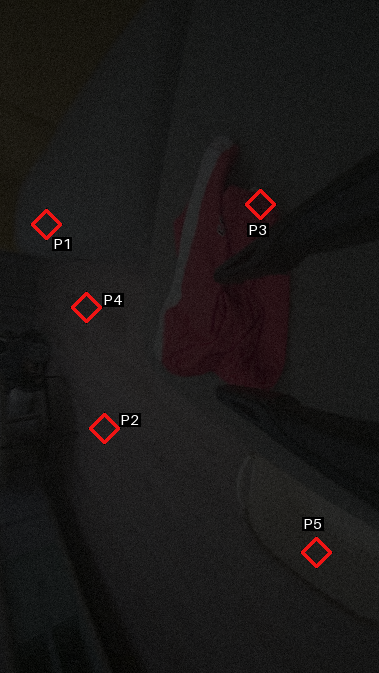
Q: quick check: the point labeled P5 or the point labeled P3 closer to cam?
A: point labeled P3
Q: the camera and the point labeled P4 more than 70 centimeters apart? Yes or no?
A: yes
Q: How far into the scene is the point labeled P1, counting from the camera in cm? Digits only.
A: 114.4
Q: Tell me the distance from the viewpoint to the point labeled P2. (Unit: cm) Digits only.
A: 144.5
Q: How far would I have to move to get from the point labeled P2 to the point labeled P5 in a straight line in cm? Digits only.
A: 122.7
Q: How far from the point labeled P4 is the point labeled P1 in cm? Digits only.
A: 66.9
